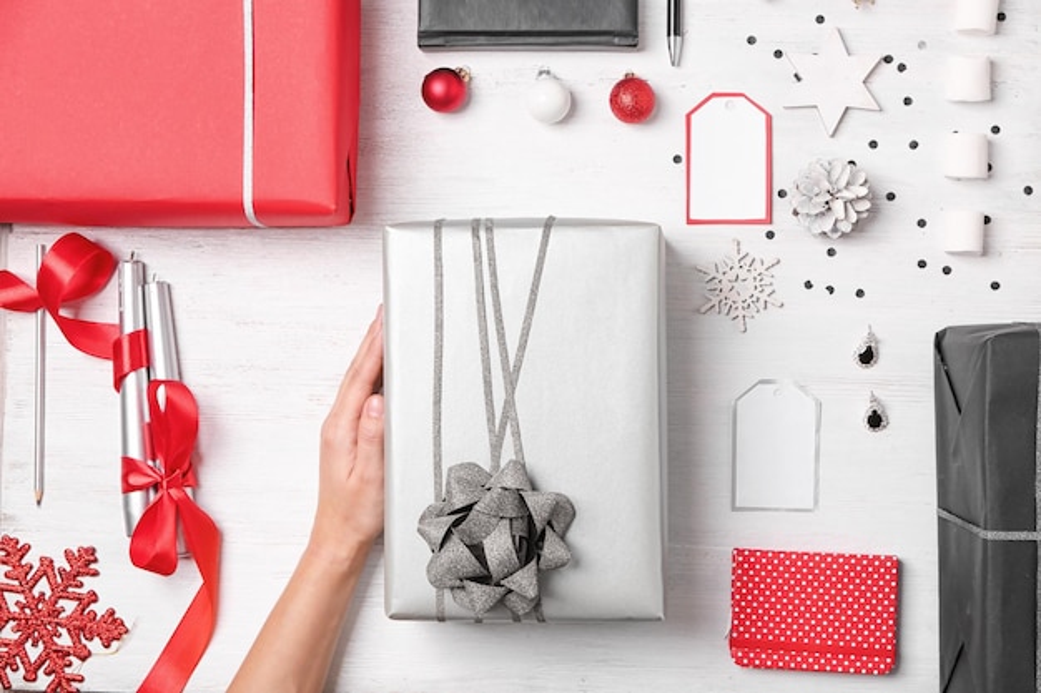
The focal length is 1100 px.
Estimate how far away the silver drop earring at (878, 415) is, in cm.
110.2
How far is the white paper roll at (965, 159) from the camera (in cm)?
107.8
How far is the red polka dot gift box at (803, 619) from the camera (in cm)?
109.4
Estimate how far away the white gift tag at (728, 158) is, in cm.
110.4
